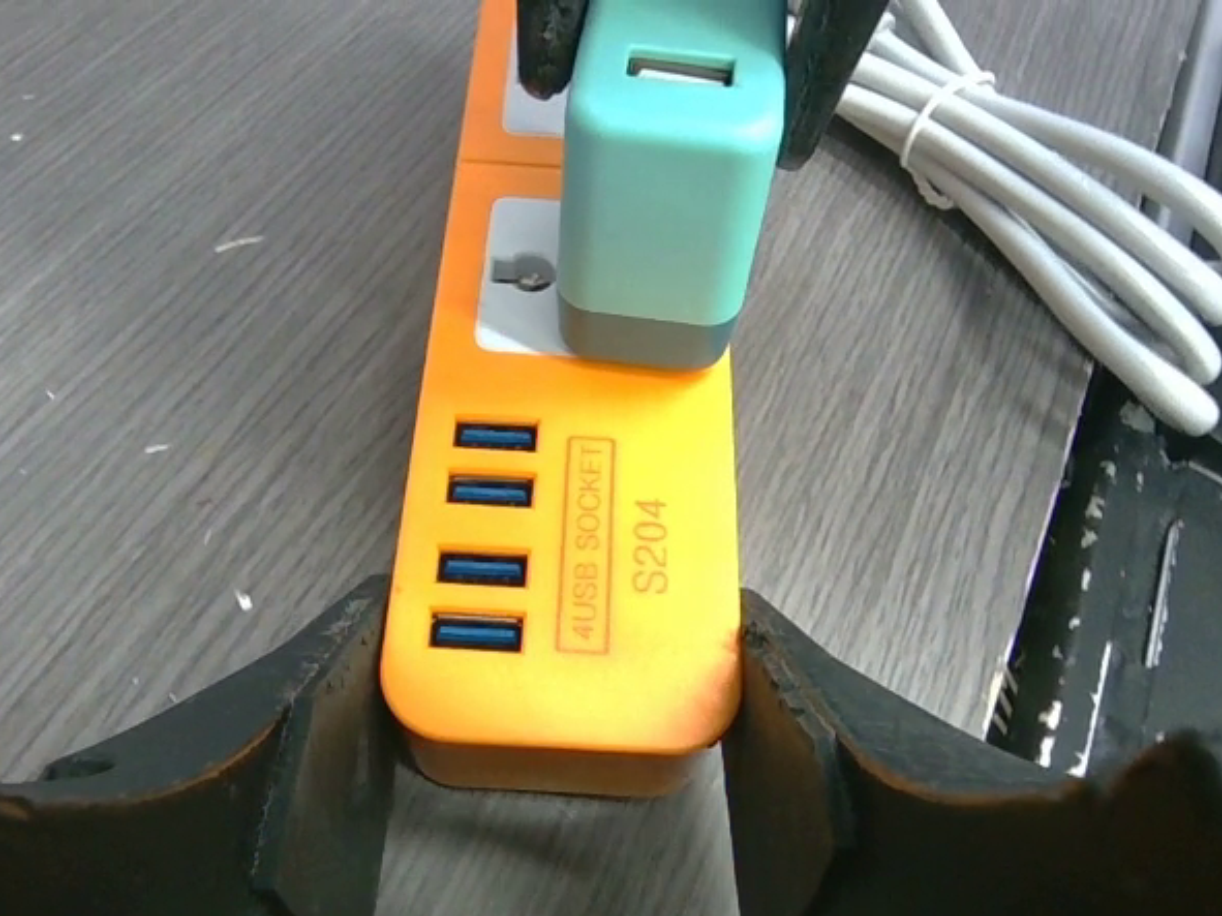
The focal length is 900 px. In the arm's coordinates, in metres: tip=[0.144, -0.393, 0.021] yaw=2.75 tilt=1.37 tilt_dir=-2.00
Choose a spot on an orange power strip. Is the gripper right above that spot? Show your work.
Orange power strip: pixel (557, 670)
Where the gripper would land: (557, 609)
Gap right in the image ≈ -0.004 m
Gap up in the image ≈ -0.019 m
Image right, in the arm's axes = (cos(yaw), sin(yaw)) = (cos(2.75), sin(2.75)) = (-0.924, 0.382)
Image up, in the arm's axes = (-sin(yaw), cos(yaw)) = (-0.382, -0.924)
Move = gap right · image right + gap up · image up = -0.004 · (-0.924, 0.382) + (-0.019) · (-0.382, -0.924) = (0.011, 0.016) m
New position = tip + move = (0.144, -0.393) + (0.011, 0.016) = (0.155, -0.377) m
Distance to move = √(0.011² + 0.016²) = 0.019 m
Lined up (within 0.02 m)? 0.019 < 0.02, so yes
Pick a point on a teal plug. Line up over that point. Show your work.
Teal plug: pixel (679, 67)
Where the gripper would land: (557, 609)
Gap right in the image ≈ 0.000 m
Gap up in the image ≈ 0.040 m
Image right, in the arm's axes = (cos(yaw), sin(yaw)) = (cos(2.75), sin(2.75)) = (-0.924, 0.382)
Image up, in the arm's axes = (-sin(yaw), cos(yaw)) = (-0.382, -0.924)
Move = gap right · image right + gap up · image up = 0.000 · (-0.924, 0.382) + 0.040 · (-0.382, -0.924) = (-0.015, -0.037) m
New position = tip + move = (0.144, -0.393) + (-0.015, -0.037) = (0.129, -0.430) m
Distance to move = √((-0.015)² + (-0.037)²) = 0.040 m
Lined up before moving (within 0.02 m)? 0.040 ≥ 0.02, so no
